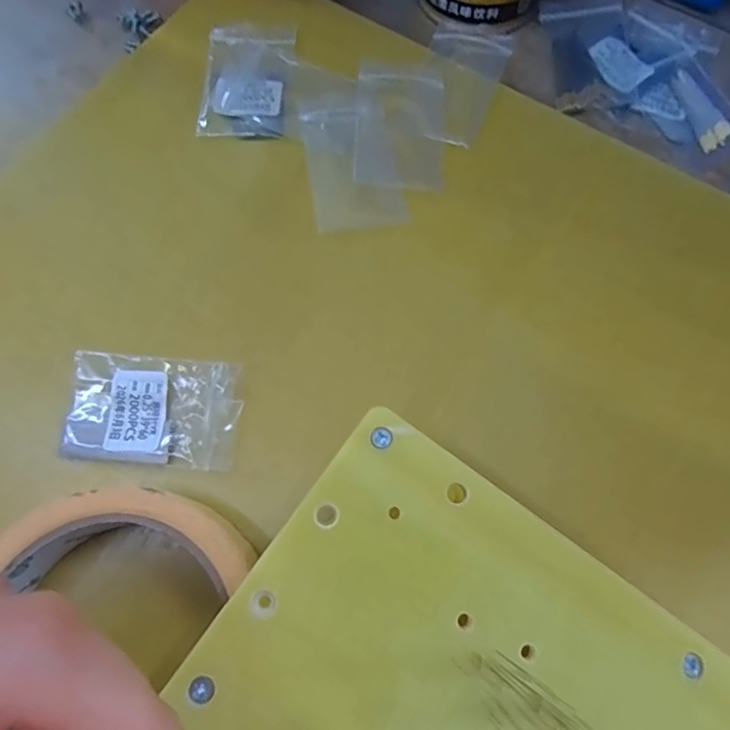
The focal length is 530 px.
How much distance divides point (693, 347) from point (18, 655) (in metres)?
0.225

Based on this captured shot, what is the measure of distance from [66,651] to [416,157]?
0.691 ft

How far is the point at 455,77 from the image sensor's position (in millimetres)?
240

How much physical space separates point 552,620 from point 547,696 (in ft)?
0.053

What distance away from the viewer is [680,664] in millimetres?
125

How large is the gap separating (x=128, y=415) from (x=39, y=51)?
0.659 feet

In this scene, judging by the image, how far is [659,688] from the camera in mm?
123

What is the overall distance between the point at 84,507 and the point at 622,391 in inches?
7.55

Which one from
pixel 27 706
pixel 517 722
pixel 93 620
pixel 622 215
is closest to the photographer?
pixel 27 706

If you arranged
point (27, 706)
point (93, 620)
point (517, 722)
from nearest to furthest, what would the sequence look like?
point (27, 706)
point (517, 722)
point (93, 620)

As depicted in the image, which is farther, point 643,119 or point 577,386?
point 643,119

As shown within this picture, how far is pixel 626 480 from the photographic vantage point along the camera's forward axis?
18.7cm

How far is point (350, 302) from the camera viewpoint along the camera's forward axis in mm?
209

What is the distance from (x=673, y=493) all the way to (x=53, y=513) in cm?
20.8

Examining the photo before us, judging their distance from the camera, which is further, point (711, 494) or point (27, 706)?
point (711, 494)

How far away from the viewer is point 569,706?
120mm

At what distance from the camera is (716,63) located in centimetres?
24.6

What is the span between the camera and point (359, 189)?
220 mm

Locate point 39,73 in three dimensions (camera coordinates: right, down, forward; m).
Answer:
(-0.161, -0.144, 0.259)

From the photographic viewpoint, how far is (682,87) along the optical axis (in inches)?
9.57

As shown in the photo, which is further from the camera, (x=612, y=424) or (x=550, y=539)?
(x=612, y=424)

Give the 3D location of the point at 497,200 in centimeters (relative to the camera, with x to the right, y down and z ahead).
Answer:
(5.7, -7.0, 22.5)

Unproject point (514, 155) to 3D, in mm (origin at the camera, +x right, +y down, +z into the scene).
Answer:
(65, -91, 229)
